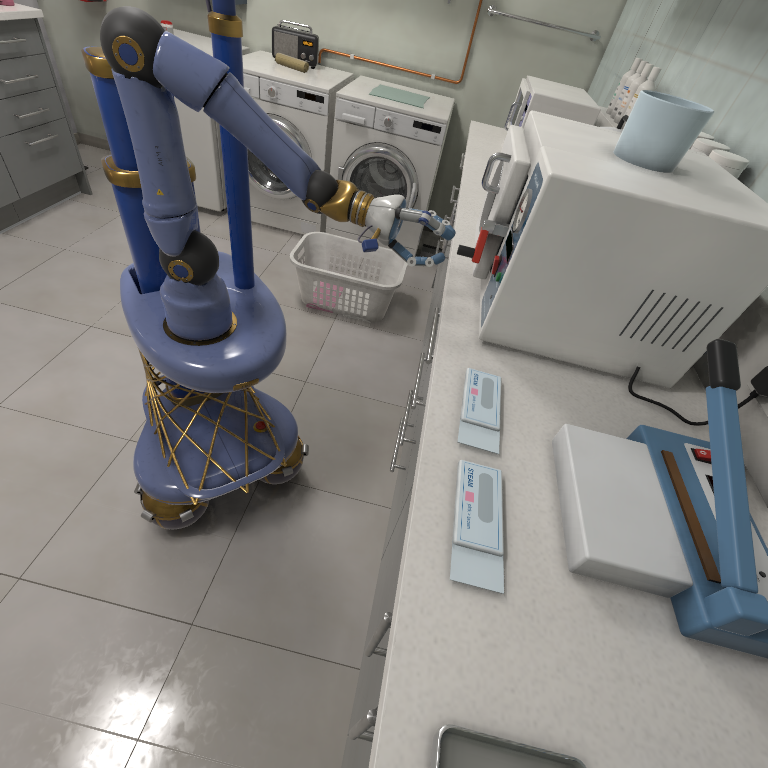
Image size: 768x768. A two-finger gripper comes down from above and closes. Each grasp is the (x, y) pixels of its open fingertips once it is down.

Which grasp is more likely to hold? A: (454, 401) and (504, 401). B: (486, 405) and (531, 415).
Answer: A

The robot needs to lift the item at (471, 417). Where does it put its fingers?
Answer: [[454, 403], [504, 416]]

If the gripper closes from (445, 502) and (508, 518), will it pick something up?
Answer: Yes

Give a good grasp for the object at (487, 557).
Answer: [[444, 513], [508, 530]]

